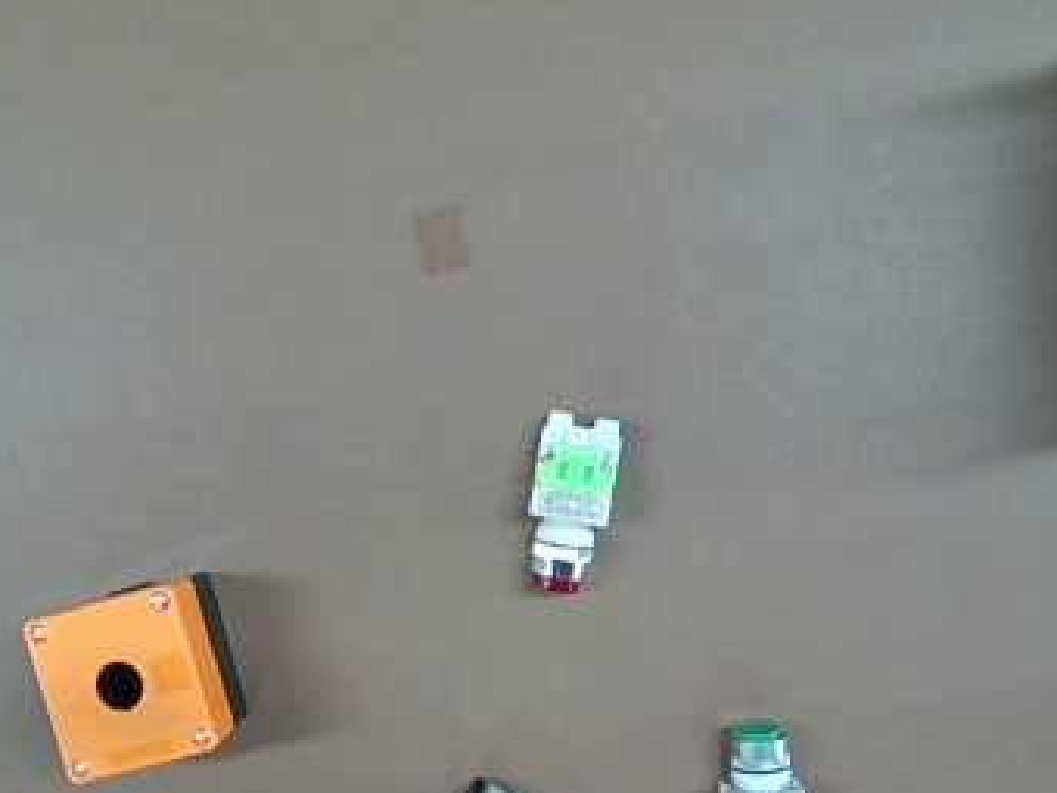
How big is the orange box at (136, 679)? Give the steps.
Actual size ≈ 8.4 cm
Edges: (48, 707), (229, 651)
Size in pixels = √((229 - 48)² + (707 - 651)²) = 189 px
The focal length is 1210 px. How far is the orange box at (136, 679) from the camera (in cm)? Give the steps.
Distance from the camera = focal length × actual size / size in pixels = 1210 × 8.4 / 189 = 53.8 cm
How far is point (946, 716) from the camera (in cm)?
58.6
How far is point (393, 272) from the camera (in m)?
0.570
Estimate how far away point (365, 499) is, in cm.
58.4
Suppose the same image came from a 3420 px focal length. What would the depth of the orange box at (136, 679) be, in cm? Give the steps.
Distance from the camera = focal length × actual size / size in pixels = 3420 × 8.4 / 189 = 152.0 cm
